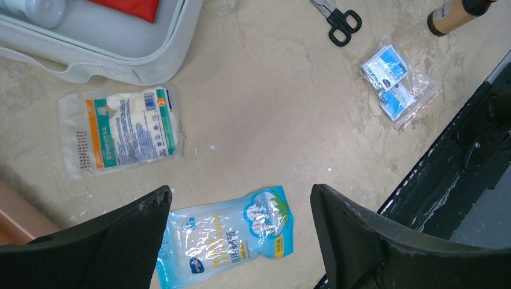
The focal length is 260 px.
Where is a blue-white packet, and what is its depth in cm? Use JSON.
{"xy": [219, 234], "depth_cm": 31.2}
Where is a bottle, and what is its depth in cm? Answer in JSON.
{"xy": [458, 11], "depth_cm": 38.0}
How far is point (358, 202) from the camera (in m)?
0.373
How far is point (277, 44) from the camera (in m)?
0.363
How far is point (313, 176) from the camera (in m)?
0.360
